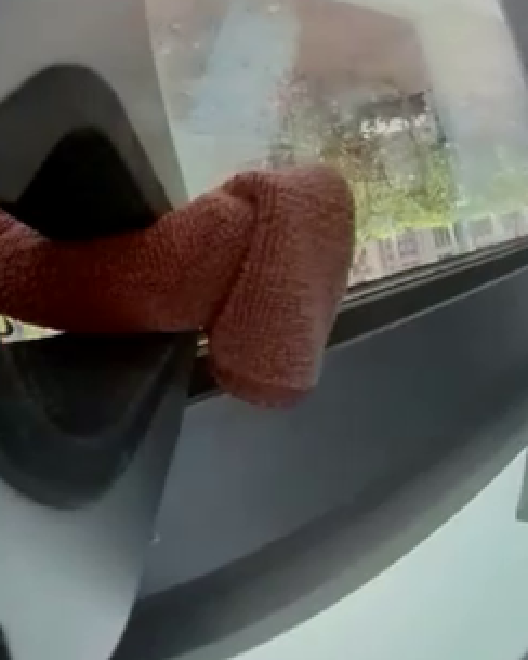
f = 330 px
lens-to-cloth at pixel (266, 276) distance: 3 inches
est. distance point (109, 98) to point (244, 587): 6 inches
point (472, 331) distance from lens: 6 inches
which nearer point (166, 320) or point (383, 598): Point (166, 320)
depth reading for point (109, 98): 2 inches
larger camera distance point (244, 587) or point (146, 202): Point (244, 587)
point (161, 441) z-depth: 3 inches
